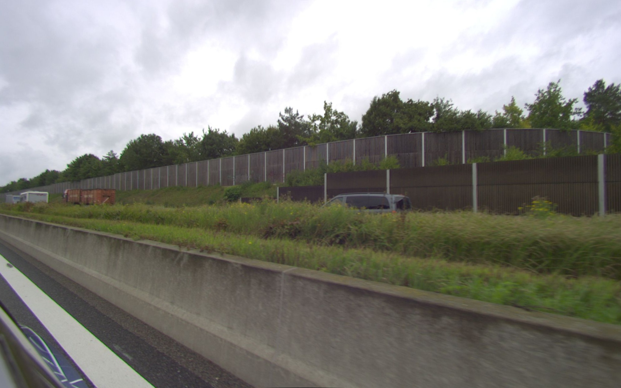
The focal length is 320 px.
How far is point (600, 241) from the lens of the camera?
8.62ft

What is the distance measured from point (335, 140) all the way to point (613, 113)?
34518 millimetres

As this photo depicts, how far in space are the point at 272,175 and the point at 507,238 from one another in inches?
1809

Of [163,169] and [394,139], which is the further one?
[163,169]

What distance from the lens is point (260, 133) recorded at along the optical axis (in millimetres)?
53011

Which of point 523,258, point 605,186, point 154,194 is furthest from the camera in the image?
point 154,194

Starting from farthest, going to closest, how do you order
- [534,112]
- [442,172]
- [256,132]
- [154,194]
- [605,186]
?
[154,194], [256,132], [534,112], [442,172], [605,186]

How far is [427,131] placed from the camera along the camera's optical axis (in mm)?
35731

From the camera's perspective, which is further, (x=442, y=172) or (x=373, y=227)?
(x=442, y=172)

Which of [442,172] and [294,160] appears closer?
[442,172]

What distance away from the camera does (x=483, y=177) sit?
20122mm

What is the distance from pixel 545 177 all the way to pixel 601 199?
260cm

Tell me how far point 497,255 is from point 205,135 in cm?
6715

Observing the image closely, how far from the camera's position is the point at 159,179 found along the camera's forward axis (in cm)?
7311

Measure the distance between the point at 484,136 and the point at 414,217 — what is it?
112ft

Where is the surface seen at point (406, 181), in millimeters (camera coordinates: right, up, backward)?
(7303, 792, -23374)

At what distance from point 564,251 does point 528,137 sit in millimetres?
37177

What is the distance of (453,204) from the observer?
1097cm

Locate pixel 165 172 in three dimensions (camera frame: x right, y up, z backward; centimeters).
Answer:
(-3088, 437, -7119)

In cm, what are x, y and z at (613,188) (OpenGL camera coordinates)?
(1553, 19, -1631)

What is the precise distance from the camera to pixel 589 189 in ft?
55.3

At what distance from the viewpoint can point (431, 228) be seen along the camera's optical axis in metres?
3.61

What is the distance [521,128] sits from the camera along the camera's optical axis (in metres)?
35.1
